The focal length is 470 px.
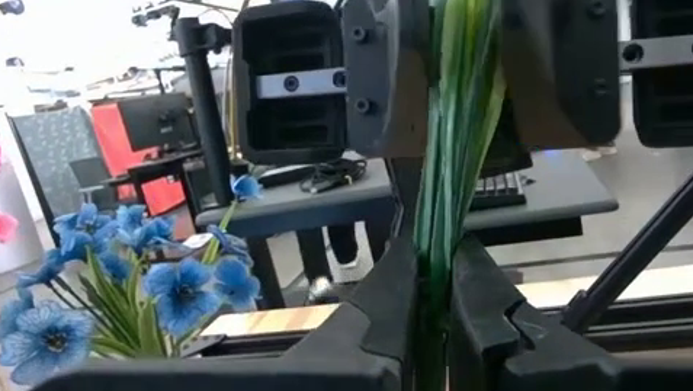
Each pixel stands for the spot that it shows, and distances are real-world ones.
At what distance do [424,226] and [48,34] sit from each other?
18.277 feet

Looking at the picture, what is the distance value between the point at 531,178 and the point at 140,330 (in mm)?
869

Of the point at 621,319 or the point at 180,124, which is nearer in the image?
the point at 621,319

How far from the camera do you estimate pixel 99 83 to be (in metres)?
4.769

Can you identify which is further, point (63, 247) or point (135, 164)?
point (135, 164)

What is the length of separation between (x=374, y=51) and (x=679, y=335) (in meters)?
0.486

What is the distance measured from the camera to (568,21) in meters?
0.131

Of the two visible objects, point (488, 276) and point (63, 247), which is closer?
point (488, 276)

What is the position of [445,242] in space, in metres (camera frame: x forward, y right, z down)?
(0.102, 0.022, 0.010)

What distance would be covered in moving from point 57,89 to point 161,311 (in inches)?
213.91

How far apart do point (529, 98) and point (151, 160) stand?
4.522 meters

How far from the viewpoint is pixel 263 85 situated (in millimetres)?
185

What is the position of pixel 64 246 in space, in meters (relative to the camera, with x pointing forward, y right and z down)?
(0.320, -0.183, 0.033)

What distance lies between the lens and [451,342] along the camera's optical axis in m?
0.080

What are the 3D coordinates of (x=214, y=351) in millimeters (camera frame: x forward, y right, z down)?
(683, -185, 219)

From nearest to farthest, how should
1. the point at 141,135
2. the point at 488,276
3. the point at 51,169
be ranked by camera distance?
the point at 488,276 < the point at 141,135 < the point at 51,169

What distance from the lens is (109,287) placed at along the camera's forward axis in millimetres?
311

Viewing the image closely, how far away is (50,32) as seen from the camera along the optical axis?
461.1 cm

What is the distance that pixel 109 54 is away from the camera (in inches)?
184.36

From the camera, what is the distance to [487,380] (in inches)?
2.39

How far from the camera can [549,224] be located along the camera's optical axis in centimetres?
79.4

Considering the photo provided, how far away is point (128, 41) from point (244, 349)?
475.4cm

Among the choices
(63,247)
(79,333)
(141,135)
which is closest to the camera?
(79,333)
